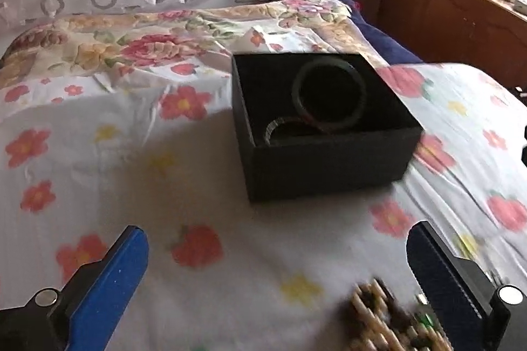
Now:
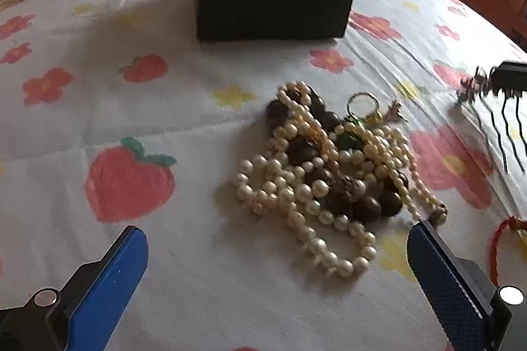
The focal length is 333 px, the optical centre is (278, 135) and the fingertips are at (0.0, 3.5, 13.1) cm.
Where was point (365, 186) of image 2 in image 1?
out of view
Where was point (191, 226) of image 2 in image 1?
out of view
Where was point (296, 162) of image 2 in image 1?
out of view
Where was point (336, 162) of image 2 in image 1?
out of view
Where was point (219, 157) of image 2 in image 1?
out of view
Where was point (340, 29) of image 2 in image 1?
[398, 174]
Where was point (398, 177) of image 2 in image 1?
out of view
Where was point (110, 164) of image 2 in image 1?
out of view
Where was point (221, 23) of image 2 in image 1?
[275, 186]
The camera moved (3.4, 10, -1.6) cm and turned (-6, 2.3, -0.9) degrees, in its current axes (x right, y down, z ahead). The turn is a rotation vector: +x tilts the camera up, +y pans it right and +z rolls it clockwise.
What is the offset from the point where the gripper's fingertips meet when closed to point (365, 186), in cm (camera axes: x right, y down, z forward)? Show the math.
Match in image 1: out of view, so can't triangulate
Depth by eye: about 15.9 cm
Right of the camera: about 4.3 cm
Down from the camera: about 2.5 cm
From the fingertips = (right, down, depth) - fingertips = (4.3, 2.5, 15.9) - (0.0, 3.5, 13.1) = (4.3, -1.0, 2.8) cm
Would the fingertips close on that exact spot? no
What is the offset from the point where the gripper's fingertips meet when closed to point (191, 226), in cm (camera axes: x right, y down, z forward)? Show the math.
Match in image 1: out of view, so can't triangulate
Depth by eye: about 14.7 cm
Right of the camera: about -4.1 cm
Down from the camera: about 4.2 cm
From the fingertips = (right, down, depth) - fingertips = (-4.1, 4.2, 14.7) - (0.0, 3.5, 13.1) = (-4.1, 0.7, 1.6) cm
Would the fingertips close on that exact spot? maybe
